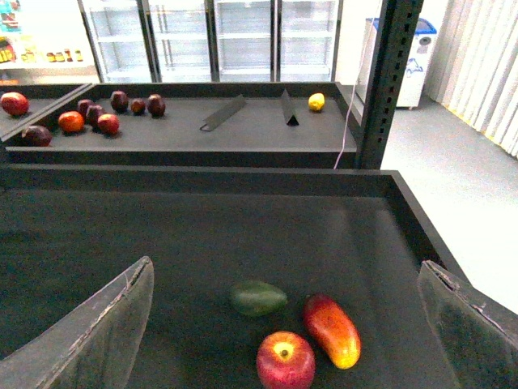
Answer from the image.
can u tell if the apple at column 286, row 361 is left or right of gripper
right

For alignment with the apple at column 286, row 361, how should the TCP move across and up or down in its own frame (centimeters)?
2.7 right / 32.8 down

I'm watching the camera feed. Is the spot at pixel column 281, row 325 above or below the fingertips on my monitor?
below

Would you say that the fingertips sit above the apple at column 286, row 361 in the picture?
yes

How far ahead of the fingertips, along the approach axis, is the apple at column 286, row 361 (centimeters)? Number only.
18.3

